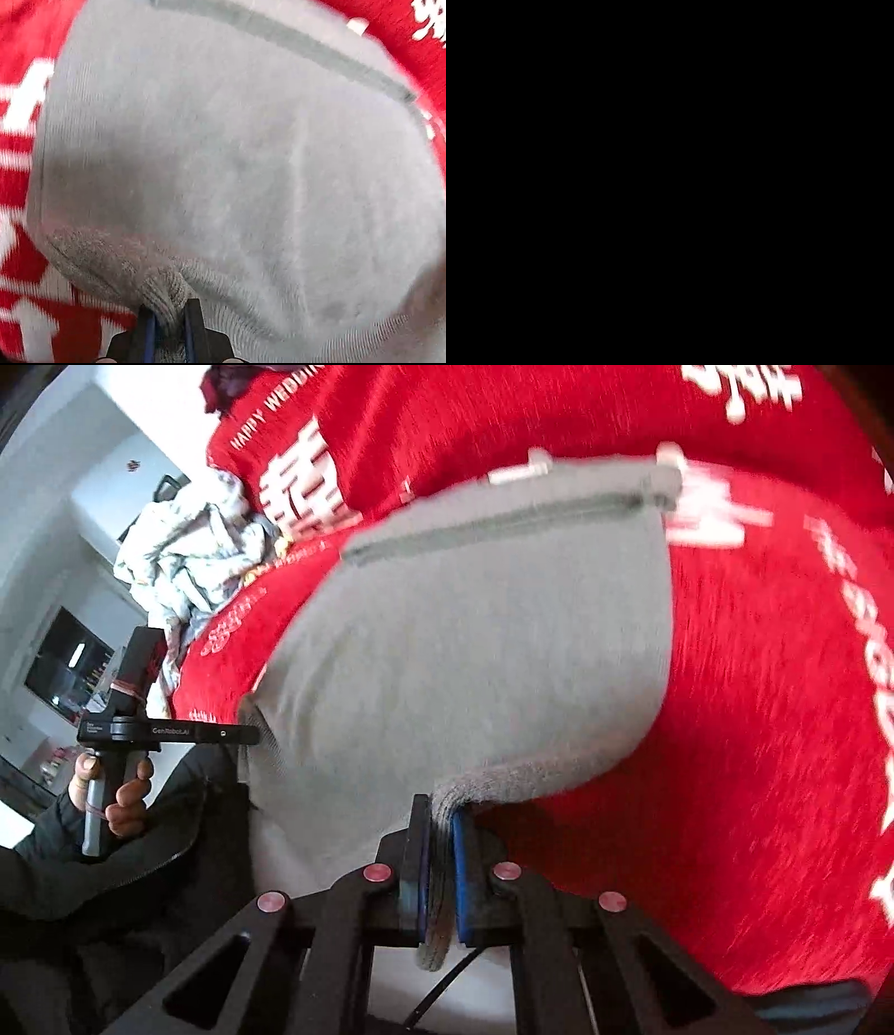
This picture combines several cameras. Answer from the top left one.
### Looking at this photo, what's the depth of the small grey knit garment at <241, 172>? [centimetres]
Approx. 20.7 centimetres.

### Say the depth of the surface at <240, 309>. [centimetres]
Approx. 15.7 centimetres.

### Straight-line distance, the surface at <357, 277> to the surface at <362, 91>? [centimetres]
Approx. 19.7 centimetres.

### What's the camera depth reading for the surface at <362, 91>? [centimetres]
Approx. 29.8 centimetres.

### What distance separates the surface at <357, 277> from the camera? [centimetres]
Approx. 23.1 centimetres.

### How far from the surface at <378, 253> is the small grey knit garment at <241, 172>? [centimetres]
Approx. 15.5 centimetres.

